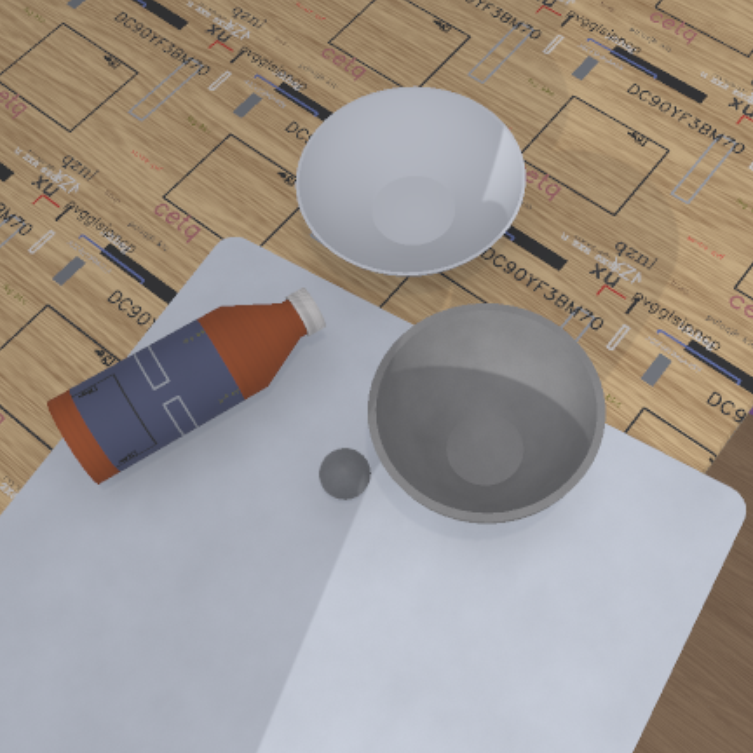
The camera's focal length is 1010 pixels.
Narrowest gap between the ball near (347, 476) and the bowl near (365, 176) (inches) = 4.6 inches
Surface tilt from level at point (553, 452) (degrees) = 54 degrees
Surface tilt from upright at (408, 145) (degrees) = 56 degrees
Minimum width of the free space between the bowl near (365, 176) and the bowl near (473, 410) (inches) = 2.0 inches
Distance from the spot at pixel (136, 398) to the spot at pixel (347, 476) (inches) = 5.3 inches
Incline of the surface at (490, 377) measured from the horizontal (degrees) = 53 degrees
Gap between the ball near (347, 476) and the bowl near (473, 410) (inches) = 1.0 inches
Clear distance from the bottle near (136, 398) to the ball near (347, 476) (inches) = 2.4 inches
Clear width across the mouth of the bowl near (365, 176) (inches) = 6.1 inches
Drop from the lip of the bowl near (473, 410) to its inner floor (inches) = 2.6 inches
